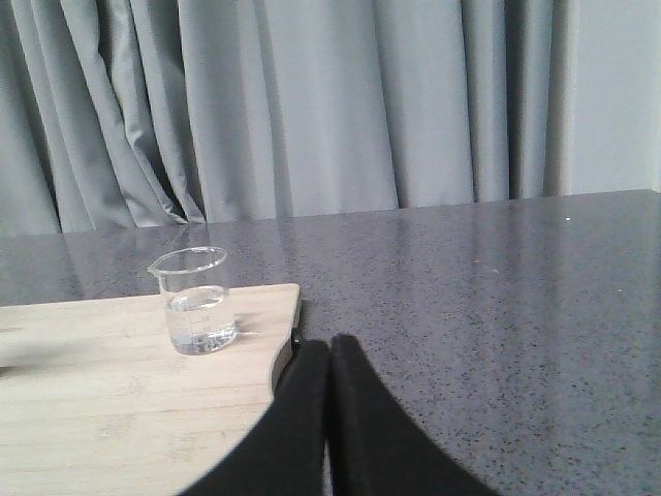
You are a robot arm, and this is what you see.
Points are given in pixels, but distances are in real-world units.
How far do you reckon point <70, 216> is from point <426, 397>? Roughly 68.2 cm
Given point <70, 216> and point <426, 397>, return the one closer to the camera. Point <426, 397>
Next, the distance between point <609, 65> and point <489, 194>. Roughly 22.7 cm
